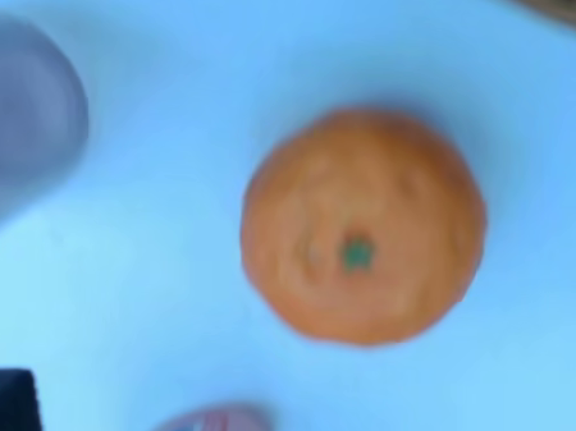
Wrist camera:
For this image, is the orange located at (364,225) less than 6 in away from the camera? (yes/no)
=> No.
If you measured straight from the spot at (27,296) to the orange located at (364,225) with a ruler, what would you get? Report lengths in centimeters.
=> The distance separating the spot at (27,296) and the orange located at (364,225) is roughly 13.7 cm.
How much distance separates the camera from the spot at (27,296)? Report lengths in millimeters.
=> The spot at (27,296) appears at a camera distance of 277 mm.
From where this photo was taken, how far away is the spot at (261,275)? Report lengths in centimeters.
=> The spot at (261,275) sits 21.2 cm from the camera.
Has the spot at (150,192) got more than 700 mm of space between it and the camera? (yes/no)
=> No.
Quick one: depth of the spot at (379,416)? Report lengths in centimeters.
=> The depth of the spot at (379,416) is 28.4 cm.
